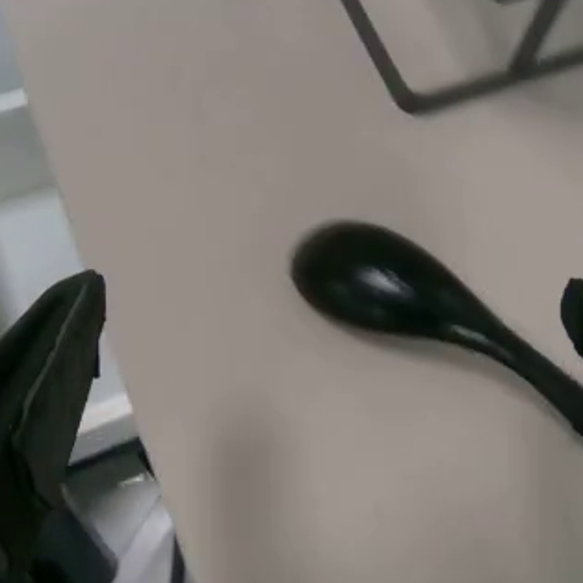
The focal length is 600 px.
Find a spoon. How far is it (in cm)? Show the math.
Pixel: (366, 275)
Endpoints: (300, 245), (569, 375)
Size in pixels = sqrt((569 - 300)^2 + (375 - 245)^2) = 299 px
Actual size ≈ 9.6 cm
Depth = focal length * actual size / size in pixels = 600 * 9.6 / 299 = 19.3 cm
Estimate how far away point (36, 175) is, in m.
0.631
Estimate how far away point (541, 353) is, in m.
0.200
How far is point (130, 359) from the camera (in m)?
0.184
